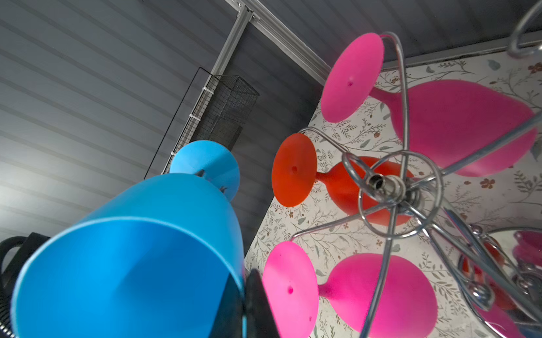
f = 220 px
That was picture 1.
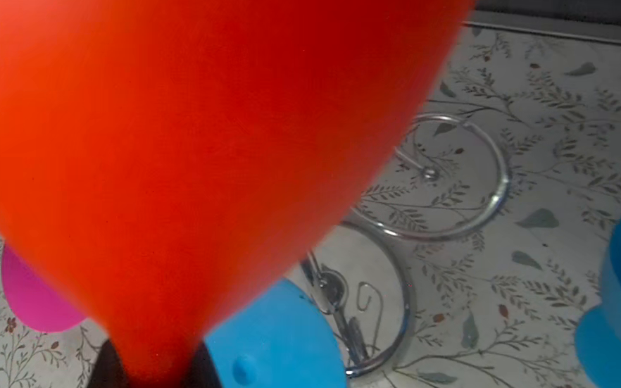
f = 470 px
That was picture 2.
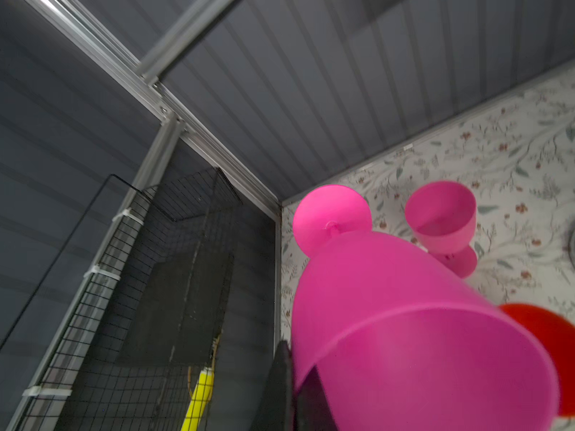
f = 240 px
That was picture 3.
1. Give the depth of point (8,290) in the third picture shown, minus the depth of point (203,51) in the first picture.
-14.7 inches
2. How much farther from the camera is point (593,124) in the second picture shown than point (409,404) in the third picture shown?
18.0 inches
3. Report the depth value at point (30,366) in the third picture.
10.4 inches
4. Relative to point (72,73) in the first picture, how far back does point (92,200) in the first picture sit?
3.3 inches
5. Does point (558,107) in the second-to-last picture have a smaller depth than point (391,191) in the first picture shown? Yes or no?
no
